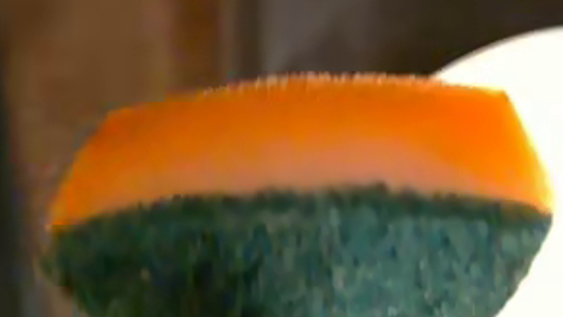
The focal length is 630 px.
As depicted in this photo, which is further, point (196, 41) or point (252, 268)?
point (196, 41)

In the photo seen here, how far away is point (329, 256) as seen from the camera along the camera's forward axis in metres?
0.07

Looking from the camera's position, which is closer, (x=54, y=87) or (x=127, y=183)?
(x=127, y=183)

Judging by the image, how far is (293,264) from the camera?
6.6cm

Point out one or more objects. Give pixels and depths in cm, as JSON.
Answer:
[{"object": "sponge", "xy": [302, 241], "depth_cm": 6.5}]

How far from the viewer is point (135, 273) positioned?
0.07 meters

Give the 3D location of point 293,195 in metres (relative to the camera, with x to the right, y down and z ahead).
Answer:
(0.001, 0.004, 0.065)

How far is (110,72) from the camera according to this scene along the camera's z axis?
186 mm

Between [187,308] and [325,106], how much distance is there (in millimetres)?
28

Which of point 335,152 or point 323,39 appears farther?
point 323,39

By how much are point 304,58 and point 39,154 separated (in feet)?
0.27

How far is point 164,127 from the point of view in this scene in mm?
73

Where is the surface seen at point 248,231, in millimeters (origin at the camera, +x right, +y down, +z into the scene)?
(-3, 8, 65)

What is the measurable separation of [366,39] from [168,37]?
0.06 metres

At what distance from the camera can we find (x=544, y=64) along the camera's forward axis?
0.661ft

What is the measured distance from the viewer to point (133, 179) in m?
0.07

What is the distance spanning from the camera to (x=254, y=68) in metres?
0.19

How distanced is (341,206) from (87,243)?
0.092 feet
